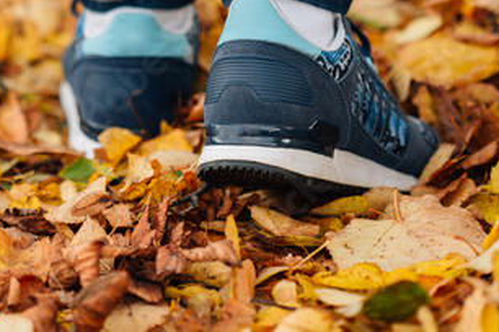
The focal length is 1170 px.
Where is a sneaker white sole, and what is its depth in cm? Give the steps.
Position in the image: (313, 165)
Endpoints: (204, 148), (418, 179)
Size in pixels = √((418 - 204)² + (179 - 148)²) = 216 px
True size ≈ 13.6 cm
Depth = focal length × true size / size in pixels = 1170 × 13.6 / 216 = 73.7 cm
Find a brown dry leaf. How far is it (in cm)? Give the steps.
Position in the image: (408, 236)
Endpoints: (328, 246), (480, 225)
Size in pixels = √((480 - 328)² + (246 - 225)²) = 153 px
True size ≈ 9.3 cm
Depth = focal length × true size / size in pixels = 1170 × 9.3 / 153 = 71.1 cm
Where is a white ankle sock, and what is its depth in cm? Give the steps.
Position in the image: (162, 17)
Endpoints: (85, 20), (194, 17)
Size in pixels = √((194 - 85)² + (20 - 17)²) = 109 px
True size ≈ 8.4 cm
Depth = focal length × true size / size in pixels = 1170 × 8.4 / 109 = 90.2 cm
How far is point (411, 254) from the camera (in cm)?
70.0
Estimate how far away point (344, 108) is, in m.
0.744
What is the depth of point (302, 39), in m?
0.725
